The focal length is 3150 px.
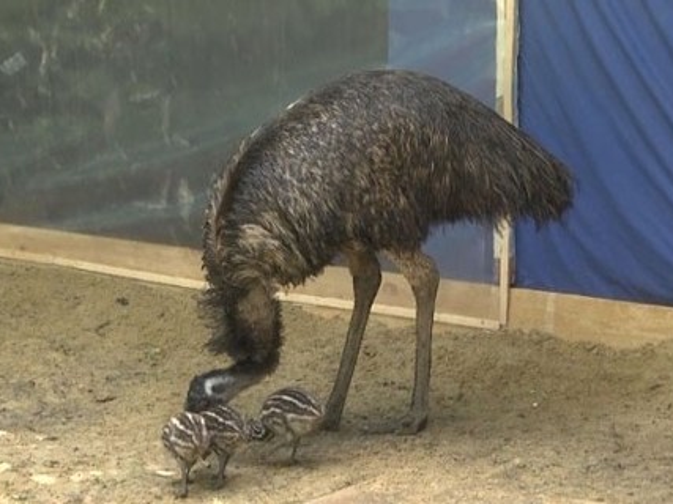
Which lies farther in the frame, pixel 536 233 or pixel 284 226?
pixel 536 233

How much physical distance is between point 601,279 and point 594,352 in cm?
31

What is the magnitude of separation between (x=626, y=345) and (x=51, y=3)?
4.45 m

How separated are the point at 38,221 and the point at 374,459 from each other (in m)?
6.08

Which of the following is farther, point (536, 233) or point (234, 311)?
point (536, 233)

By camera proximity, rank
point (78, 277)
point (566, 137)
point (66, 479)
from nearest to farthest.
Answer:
point (66, 479) < point (566, 137) < point (78, 277)

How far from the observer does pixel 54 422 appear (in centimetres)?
1257

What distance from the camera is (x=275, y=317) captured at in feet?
37.7

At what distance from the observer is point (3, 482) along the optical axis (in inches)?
436

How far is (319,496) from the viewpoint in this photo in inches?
408

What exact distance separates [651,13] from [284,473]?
2842 millimetres

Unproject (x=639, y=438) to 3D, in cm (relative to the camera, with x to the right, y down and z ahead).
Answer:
(112, 69, 1166)

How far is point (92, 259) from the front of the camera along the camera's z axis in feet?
54.4

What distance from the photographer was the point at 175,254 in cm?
1598

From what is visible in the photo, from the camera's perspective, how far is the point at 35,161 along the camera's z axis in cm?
1705

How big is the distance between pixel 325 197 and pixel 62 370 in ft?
10.1

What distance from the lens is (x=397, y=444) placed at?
11.7 meters

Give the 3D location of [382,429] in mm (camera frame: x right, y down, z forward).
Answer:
(176, 684, 12149)

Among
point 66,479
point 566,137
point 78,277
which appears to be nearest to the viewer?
point 66,479

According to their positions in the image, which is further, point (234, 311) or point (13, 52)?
point (13, 52)

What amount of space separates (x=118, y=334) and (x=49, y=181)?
85.3 inches

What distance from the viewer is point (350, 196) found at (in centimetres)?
1124

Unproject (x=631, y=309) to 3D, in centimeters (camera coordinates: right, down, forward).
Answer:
(125, 24, 1335)
